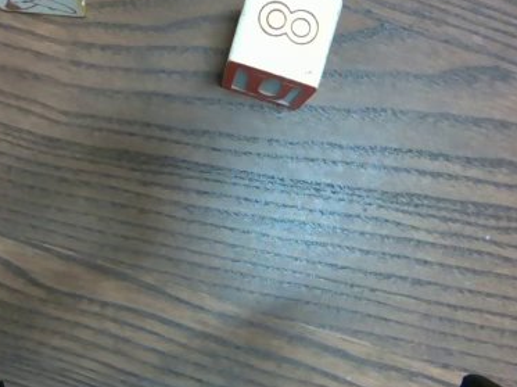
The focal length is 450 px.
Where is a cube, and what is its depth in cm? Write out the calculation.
Position in the image: (287, 22)
Endpoints: (238, 28), (327, 54)
Size in the image = √((327 − 238)² + (54 − 28)²) = 93 px
True size ≈ 2.9 cm
Distance from the camera = focal length × true size / size in the image = 450 × 2.9 / 93 = 14.0 cm
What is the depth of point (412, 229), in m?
0.175
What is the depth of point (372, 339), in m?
0.176
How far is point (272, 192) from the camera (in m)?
0.172
